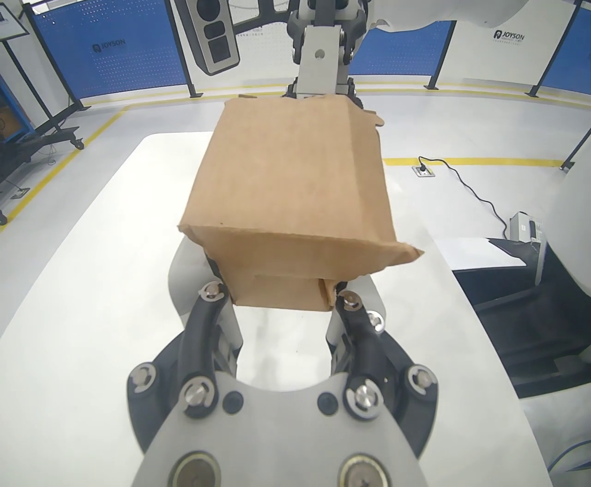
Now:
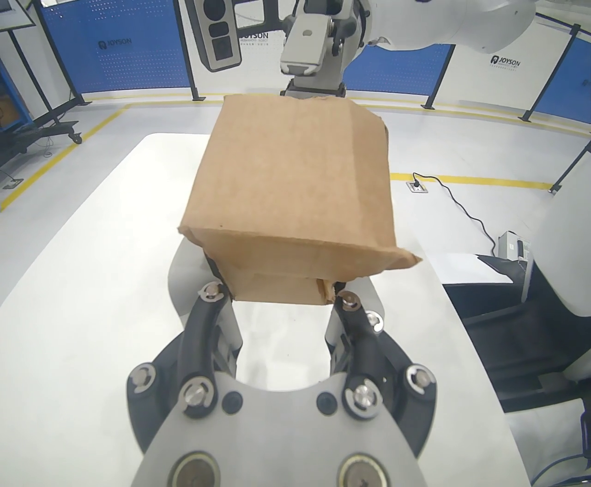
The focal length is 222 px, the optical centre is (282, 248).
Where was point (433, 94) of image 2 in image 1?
[436, 73]
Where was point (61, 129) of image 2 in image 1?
[63, 136]
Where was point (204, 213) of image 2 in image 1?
moved
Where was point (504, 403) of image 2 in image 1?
[519, 388]
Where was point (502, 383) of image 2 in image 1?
[517, 368]
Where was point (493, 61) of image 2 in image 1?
[496, 35]
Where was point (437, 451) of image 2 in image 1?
[450, 441]
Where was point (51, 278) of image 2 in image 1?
[61, 285]
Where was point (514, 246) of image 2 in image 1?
[526, 227]
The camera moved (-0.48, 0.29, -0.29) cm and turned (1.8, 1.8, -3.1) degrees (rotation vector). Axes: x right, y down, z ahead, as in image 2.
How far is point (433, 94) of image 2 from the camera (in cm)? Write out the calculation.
In image 1: (436, 73)
Lens distortion: too large to triangulate
Depth ≈ 260.7 cm
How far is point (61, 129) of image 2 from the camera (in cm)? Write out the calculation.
In image 1: (63, 136)
Lens distortion: too large to triangulate
Depth ≈ 178.2 cm
